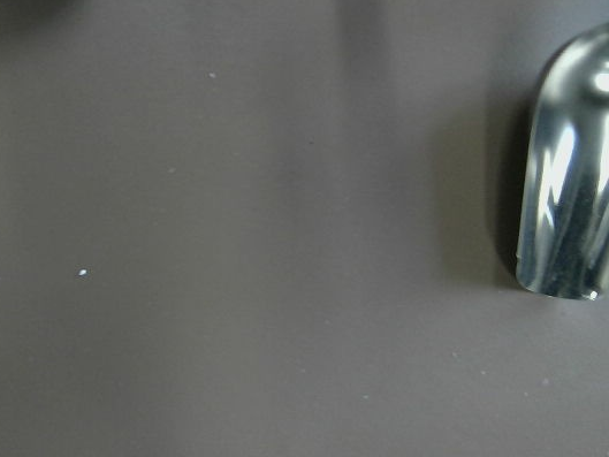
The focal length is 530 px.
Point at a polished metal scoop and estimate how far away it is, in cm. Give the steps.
Position in the image: (564, 228)
Opposite edges: (562, 48), (562, 297)
Apparent size = 297 - 48 = 249 px
Physical size ≈ 13.4 cm
Depth = focal length · physical size / apparent size = 530 · 13.4 / 249 = 28.5 cm
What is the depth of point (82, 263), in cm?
27.8
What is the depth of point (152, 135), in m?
0.286
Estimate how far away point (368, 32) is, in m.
0.301
